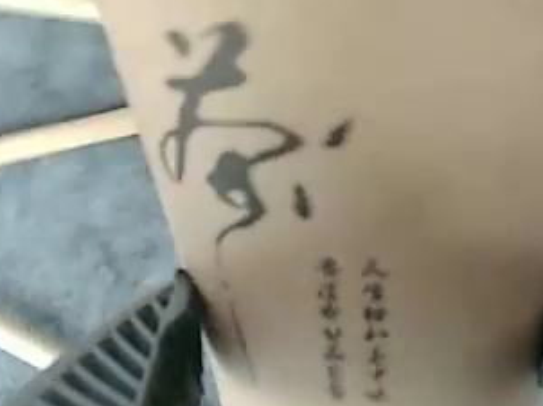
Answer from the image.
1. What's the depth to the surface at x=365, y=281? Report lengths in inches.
3.8 in
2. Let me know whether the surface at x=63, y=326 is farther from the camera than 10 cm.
yes
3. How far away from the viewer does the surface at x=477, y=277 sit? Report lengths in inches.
3.9 in
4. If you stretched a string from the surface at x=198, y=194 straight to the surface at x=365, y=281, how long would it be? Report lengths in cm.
2.3 cm
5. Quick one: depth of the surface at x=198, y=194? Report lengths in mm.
99 mm
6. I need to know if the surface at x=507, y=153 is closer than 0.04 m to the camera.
no
